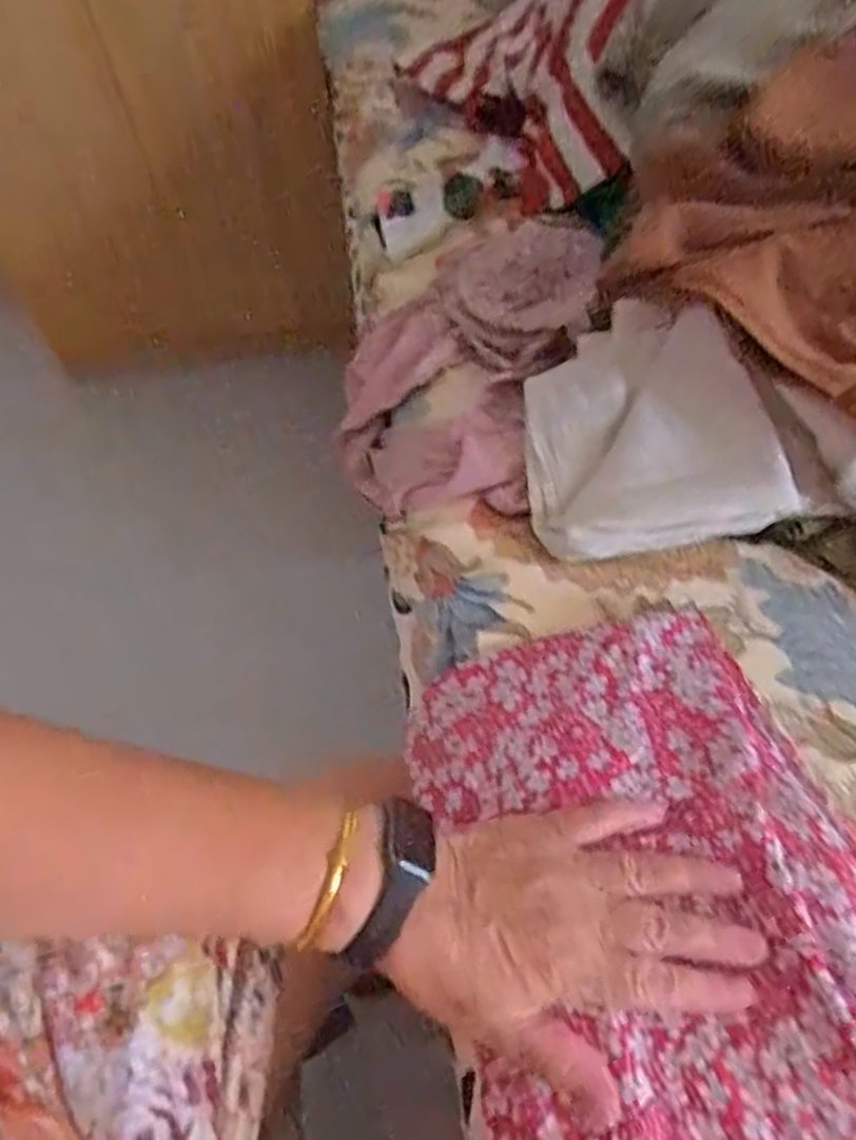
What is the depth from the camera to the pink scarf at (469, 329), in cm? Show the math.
Edge pixels: (502, 227), (400, 518)
Physical span across the view ≈ 24.8 cm
Apparent span = sqrt((502 - 400)^2 + (518 - 227)^2) = 308 px
Focal length ≈ 760 px
Depth = focal length * physical span / apparent span = 760 * 24.8 / 308 = 61.2 cm
